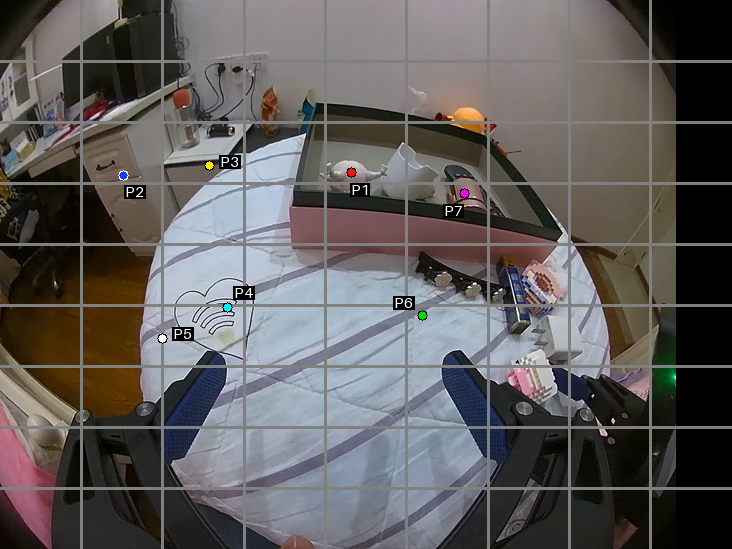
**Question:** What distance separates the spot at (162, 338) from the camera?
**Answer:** I'd say 16.0 cm.

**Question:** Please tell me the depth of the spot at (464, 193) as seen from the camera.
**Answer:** Close to 22.5 cm.

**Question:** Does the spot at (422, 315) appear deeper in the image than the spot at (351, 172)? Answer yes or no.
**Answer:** no

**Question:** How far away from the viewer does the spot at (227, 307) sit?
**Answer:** It's 18.0 cm away.

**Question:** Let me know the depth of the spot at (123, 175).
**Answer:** The depth is 67.7 cm.

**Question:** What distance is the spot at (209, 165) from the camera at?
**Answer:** Looks like 84.6 cm.

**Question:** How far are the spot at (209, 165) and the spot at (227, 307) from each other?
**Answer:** Best guess: 89.3 cm.

